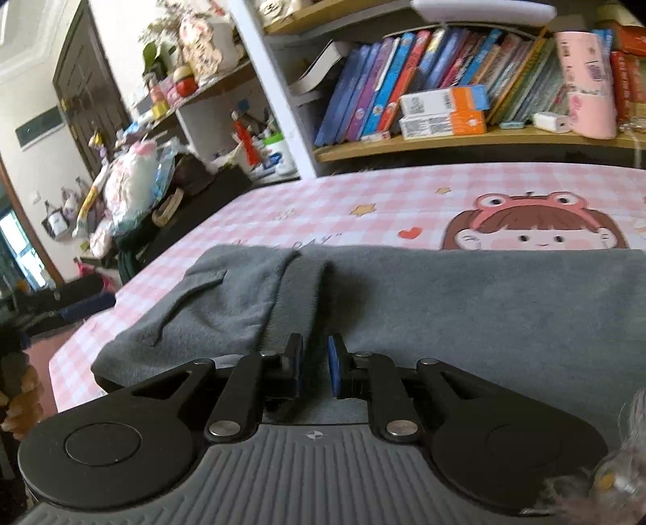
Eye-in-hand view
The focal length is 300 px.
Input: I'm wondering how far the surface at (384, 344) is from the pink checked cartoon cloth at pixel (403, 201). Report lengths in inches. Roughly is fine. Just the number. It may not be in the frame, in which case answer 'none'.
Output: 9
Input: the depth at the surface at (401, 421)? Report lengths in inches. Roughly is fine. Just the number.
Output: 2
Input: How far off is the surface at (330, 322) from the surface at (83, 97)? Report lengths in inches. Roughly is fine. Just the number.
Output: 92
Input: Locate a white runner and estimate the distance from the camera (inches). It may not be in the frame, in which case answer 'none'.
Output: none
